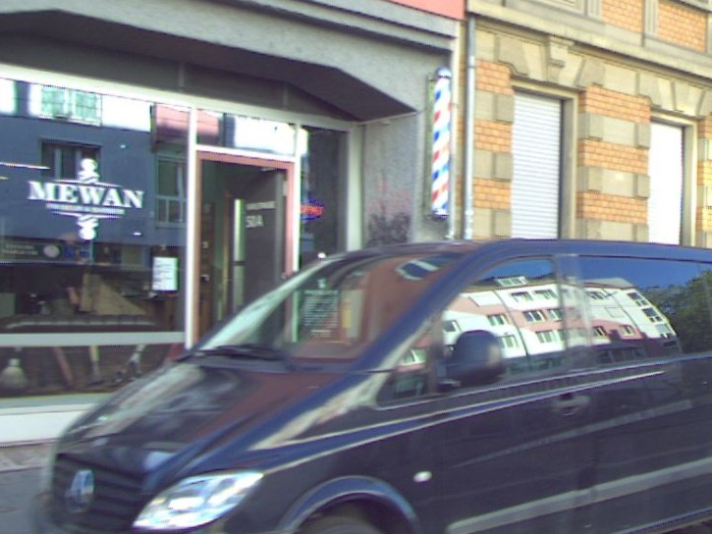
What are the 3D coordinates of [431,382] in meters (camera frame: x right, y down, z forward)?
(0.34, 0.49, 4.31)

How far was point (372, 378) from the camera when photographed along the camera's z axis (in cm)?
404

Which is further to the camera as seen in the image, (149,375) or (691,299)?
(691,299)

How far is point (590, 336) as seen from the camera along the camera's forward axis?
4.84 m

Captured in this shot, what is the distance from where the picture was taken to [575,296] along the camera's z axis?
490 centimetres

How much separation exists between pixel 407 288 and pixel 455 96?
5.84 meters

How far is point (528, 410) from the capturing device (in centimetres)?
455

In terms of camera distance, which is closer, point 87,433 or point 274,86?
point 87,433

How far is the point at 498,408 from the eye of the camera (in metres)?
4.42

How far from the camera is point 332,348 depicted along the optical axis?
446 centimetres

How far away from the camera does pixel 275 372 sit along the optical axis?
416 centimetres

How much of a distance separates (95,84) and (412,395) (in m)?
5.97

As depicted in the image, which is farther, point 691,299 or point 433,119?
point 433,119

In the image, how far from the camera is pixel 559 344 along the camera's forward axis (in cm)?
484

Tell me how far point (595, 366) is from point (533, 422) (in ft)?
1.90

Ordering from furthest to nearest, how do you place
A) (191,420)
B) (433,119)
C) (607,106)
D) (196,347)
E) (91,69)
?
(607,106) → (433,119) → (91,69) → (196,347) → (191,420)

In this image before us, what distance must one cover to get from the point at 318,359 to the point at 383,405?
1.18 feet

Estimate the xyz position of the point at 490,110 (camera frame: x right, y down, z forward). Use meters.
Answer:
(1.47, -1.63, 10.55)

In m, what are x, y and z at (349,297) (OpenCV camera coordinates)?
(-0.03, 0.15, 4.71)

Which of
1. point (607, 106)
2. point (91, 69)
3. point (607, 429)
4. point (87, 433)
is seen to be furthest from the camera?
point (607, 106)

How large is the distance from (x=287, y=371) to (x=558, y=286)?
61.6 inches

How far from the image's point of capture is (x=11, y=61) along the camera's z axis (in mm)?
8663

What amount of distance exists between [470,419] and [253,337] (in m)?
1.65
